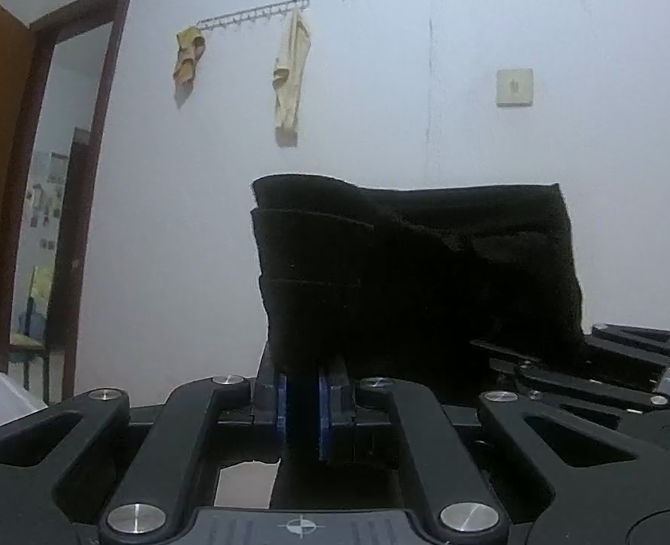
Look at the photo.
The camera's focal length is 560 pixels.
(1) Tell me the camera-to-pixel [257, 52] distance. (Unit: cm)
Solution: 156
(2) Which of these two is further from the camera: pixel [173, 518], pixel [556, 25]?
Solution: pixel [556, 25]
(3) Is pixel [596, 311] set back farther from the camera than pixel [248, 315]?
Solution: nope
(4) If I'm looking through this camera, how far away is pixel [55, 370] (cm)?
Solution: 234
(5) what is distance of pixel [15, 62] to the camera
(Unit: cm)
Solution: 218
